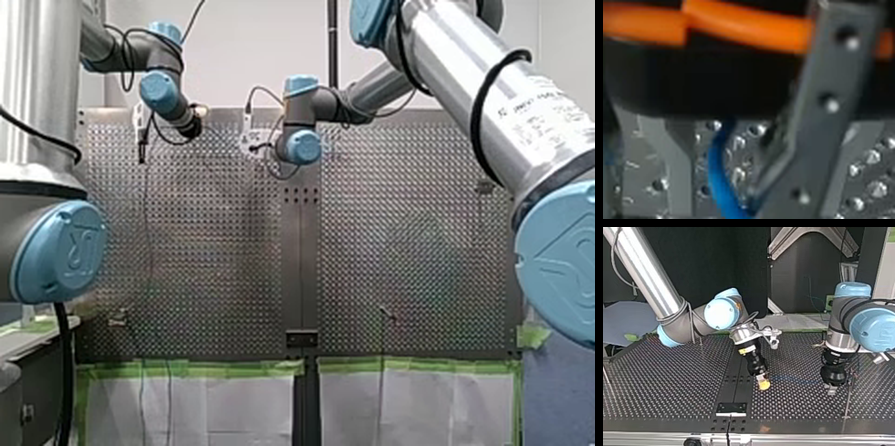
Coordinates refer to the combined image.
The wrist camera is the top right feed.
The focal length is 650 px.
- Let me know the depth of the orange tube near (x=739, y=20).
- approx. 6.4 cm
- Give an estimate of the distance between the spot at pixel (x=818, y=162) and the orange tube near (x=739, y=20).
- approx. 1.8 cm
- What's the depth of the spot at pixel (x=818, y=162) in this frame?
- approx. 7.1 cm
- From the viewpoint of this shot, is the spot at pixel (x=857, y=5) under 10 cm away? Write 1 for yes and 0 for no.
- 1
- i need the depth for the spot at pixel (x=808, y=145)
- approx. 7.0 cm
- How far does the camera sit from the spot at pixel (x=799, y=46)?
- approx. 6.5 cm
